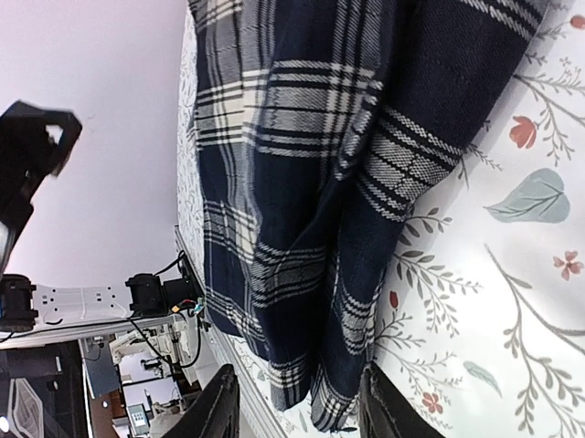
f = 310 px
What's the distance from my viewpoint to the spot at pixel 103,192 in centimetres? 64.0 centimetres
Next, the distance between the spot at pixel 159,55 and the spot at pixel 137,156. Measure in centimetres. 23.7 centimetres
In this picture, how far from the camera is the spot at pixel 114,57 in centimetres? 53.0 centimetres
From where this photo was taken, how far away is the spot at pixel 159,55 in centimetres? 57.8 centimetres
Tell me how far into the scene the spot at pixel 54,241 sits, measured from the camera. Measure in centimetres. 60.9 centimetres
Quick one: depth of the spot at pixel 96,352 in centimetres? 95.3 centimetres
